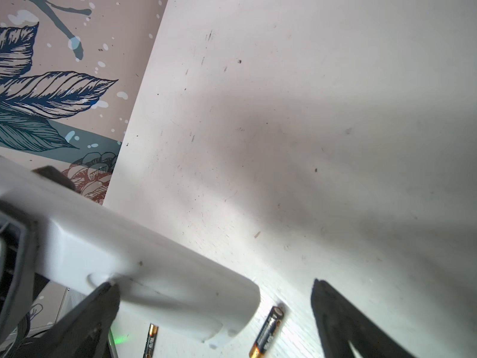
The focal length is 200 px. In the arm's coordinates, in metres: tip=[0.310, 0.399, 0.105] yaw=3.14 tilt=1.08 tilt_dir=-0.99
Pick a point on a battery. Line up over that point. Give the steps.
Battery: pixel (270, 328)
Going straight down, the gripper lands at: (212, 290)
Offset right in the picture ≈ -0.026 m (measured in the arm's xy plane; from this camera angle, the point appears right of the landing spot)
Offset up in the picture ≈ -0.036 m
Picture right, in the arm's axes = (cos(yaw), sin(yaw)) = (cos(3.14), sin(3.14)) = (-1.000, 0.002)
Picture up, in the arm's axes = (-sin(yaw), cos(yaw)) = (-0.002, -1.000)
Move = offset right × picture right + offset up × picture up = -0.026 × (-1.000, 0.002) + (-0.036) × (-0.002, -1.000) = (0.026, 0.036) m
Target = tip + move = (0.310, 0.399) + (0.026, 0.036) = (0.336, 0.435) m
Length of the move = √(0.026² + 0.036²) = 0.044 m
Lined up before moving (within 0.02 m)? 0.044 ≥ 0.02, so no
